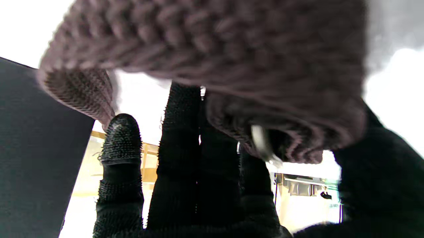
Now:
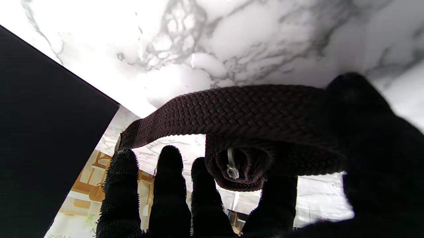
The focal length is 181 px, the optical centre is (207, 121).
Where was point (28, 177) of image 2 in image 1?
[25, 185]
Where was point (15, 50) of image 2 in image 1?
out of view
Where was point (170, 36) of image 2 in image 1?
out of view
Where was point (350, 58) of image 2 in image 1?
out of view
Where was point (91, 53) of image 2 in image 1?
[28, 41]
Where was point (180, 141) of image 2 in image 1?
hidden
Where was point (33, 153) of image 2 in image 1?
[23, 162]
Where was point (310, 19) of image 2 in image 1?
out of view
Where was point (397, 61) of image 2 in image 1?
out of view
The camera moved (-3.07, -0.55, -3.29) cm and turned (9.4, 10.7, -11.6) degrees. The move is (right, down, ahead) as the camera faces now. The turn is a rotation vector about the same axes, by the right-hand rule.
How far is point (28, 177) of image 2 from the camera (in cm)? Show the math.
In image 1: (25, 185)
Lens distortion: too large to triangulate
Depth by eye: about 12.4 cm
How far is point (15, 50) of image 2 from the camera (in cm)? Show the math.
In image 1: out of view, so can't triangulate
Depth by eye: about 12.4 cm
